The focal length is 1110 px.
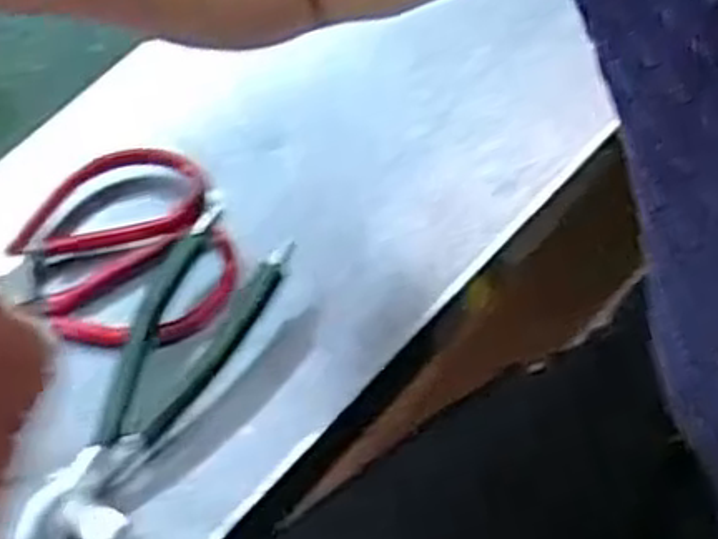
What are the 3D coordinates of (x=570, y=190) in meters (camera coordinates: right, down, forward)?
(0.109, -0.041, 0.583)

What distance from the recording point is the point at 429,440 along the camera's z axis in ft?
1.871

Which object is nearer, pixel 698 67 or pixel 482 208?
pixel 698 67

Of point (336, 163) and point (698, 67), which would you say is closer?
point (698, 67)

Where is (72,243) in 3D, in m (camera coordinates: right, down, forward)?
(-0.145, -0.013, 0.551)

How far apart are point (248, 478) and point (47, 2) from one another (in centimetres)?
24.7

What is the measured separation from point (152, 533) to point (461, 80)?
0.295m

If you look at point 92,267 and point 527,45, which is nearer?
point 92,267

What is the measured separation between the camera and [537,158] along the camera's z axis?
58.8cm

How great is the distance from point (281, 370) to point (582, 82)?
0.228 meters

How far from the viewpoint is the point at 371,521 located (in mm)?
537

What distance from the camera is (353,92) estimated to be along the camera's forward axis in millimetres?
616

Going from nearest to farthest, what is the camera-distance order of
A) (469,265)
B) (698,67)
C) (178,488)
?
(698,67), (178,488), (469,265)

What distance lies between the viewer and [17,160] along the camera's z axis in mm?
579

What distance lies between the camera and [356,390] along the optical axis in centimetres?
53.4

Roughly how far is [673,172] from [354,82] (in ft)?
1.150

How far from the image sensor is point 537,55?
61.7 centimetres

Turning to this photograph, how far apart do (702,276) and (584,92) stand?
32.7 centimetres

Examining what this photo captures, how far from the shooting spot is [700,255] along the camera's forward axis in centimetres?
28.9

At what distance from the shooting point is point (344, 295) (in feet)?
1.780

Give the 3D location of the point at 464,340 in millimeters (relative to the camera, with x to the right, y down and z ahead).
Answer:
(53, 36, 566)

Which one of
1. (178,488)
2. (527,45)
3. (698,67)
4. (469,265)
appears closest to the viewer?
(698,67)

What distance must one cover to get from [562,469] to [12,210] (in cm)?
31.0
